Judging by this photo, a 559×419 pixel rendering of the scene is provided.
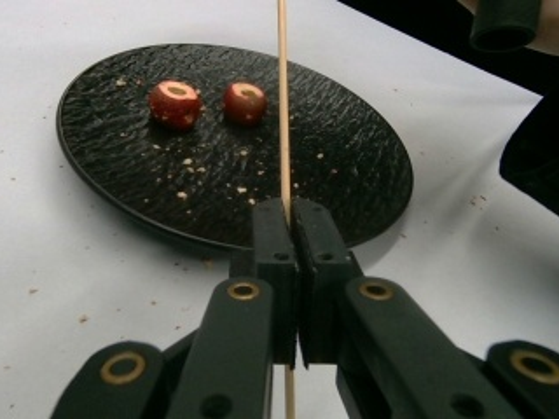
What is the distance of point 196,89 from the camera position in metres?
0.26

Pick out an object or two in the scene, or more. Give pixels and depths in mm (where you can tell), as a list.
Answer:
- black round plate [332, 164]: 238 mm
- thin wooden skewer [282, 105]

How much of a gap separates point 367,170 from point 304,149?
0.04 m

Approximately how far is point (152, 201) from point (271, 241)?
0.10 metres

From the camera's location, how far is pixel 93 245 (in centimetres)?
16.4

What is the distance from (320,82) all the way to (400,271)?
0.17m

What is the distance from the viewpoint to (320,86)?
297mm

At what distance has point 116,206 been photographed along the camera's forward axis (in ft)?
0.51

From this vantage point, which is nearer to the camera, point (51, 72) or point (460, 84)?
point (51, 72)

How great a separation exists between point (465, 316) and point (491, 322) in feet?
0.05

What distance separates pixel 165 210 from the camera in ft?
0.54

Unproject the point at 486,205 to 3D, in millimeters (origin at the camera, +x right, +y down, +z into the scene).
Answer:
(141, -3, 271)

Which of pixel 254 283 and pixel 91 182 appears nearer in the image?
pixel 254 283

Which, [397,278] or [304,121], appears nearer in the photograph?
[397,278]

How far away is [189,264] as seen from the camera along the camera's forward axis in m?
0.17

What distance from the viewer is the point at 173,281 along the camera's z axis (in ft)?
0.53

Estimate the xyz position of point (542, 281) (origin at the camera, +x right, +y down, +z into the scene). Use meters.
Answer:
(0.149, 0.041, 0.227)

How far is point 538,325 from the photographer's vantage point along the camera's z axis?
201mm
